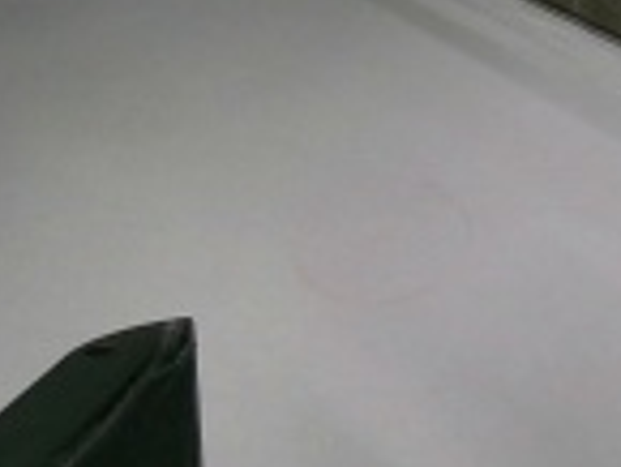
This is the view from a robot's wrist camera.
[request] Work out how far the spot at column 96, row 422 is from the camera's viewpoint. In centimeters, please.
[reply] 7.6cm
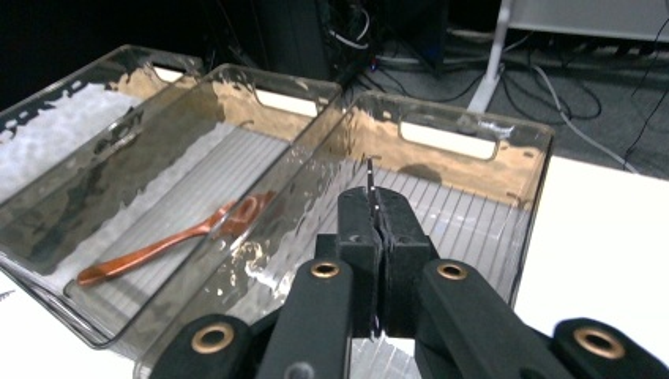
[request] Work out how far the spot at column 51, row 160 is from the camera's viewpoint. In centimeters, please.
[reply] 41.4cm
